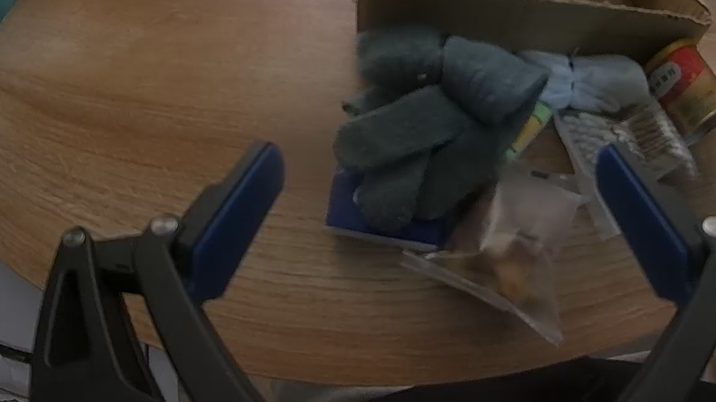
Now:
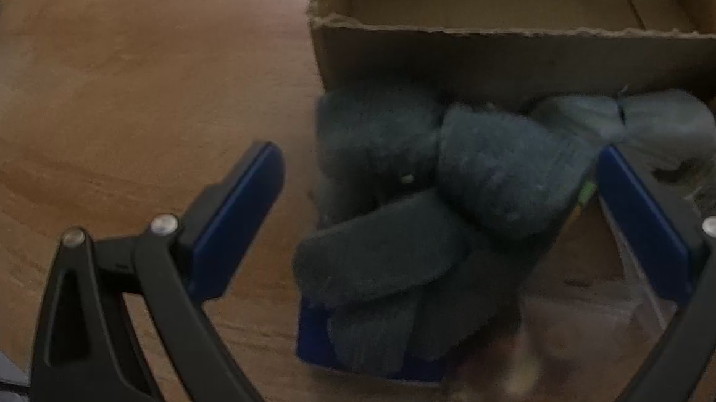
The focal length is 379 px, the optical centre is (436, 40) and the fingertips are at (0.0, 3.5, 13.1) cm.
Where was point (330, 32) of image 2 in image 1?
out of view
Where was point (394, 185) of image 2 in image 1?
[413, 83]
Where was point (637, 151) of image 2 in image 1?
[584, 92]
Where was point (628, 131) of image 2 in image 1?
[576, 75]
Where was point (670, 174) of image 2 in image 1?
[612, 115]
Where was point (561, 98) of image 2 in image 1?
[528, 51]
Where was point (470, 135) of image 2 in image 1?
[464, 50]
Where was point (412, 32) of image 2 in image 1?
out of view
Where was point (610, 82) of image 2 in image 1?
[565, 43]
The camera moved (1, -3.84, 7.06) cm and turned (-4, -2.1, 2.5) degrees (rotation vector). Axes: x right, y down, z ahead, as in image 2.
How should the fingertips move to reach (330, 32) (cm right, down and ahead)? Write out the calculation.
Same point in image 1: out of view, so can't triangulate
Estimated depth ≈ 13.0 cm
Right of the camera ≈ -3.8 cm
Down from the camera ≈ -0.3 cm
Offset = (right, down, depth) - fingertips = (-3.8, -0.3, 13.0) - (0.0, 3.5, 13.1) = (-3.8, -3.8, -0.1) cm
Is that point where the fingertips would close? no
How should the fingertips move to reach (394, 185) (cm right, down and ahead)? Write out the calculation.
Same point in image 1: (413, 83)
Lens distortion: small
Without the rotation = (413, 83) rotated by (4, 2.1, -2.5) degrees = (428, 57)
Disparity in y = 57 - 185 = -128 px
Pixels from centre = 57 - 40 = 17 px
Depth = (focal length · move down - pixels from centre · move ahead) / disparity = (379 · (-3.84) - 17 · 7.06) / (-128) = (-1455.36 - 120.02) / (-128) = -1575.38 / (-128) = 12.3 cm
Right of the camera ≈ -1.5 cm
Down from the camera ≈ 5.0 cm
Offset = (right, down, depth) - fingertips = (-1.5, 5.0, 12.3) - (0.0, 3.5, 13.1) = (-1.5, 1.5, -0.8) cm
Is that point where the fingertips would close? maybe
